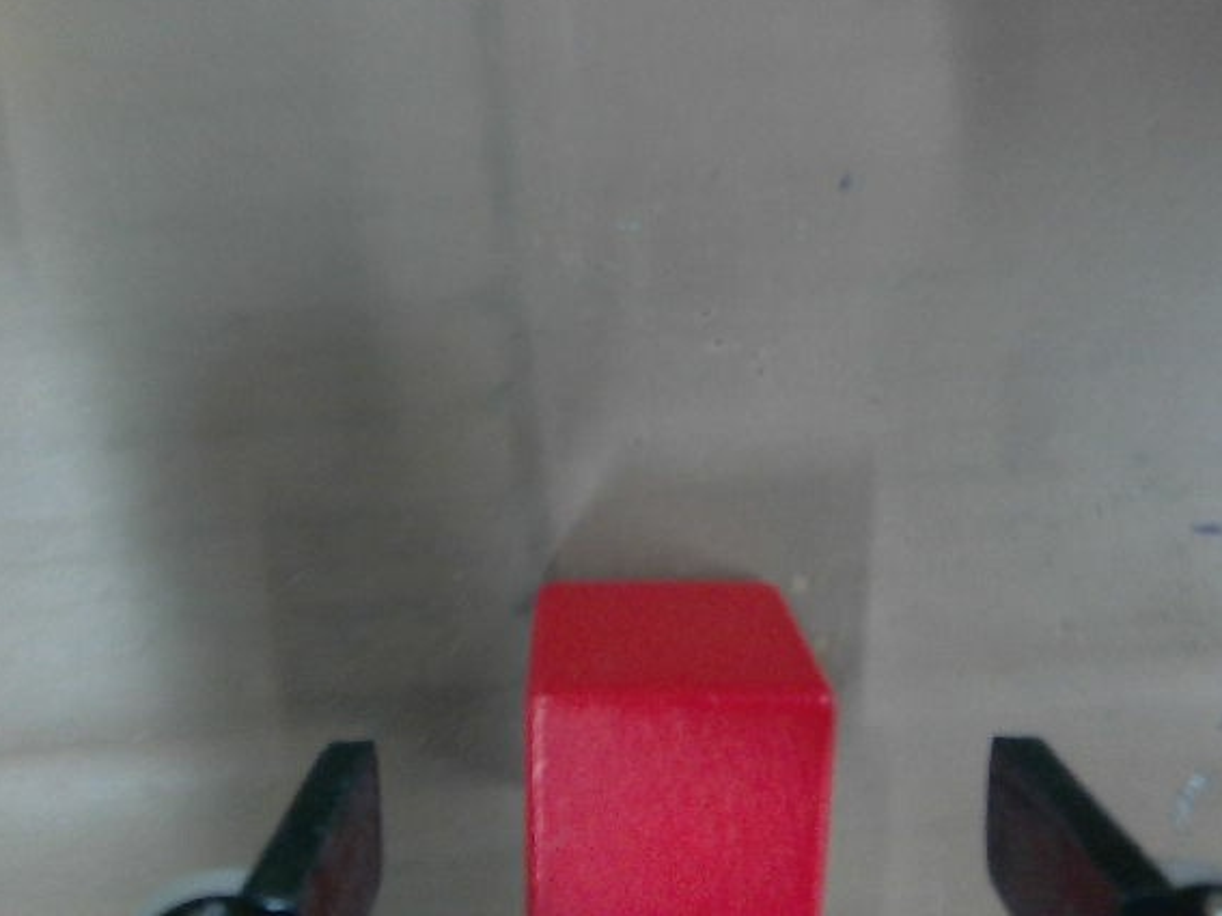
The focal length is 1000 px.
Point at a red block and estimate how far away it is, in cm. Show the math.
Position in the image: (682, 712)
Edge pixels: (529, 748), (832, 748)
Size in pixels = 832 - 529 = 303 px
True size ≈ 4.8 cm
Distance from the camera = focal length × true size / size in pixels = 1000 × 4.8 / 303 = 15.8 cm
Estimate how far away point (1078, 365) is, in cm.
19.4
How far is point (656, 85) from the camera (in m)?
0.180
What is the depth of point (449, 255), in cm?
18.6
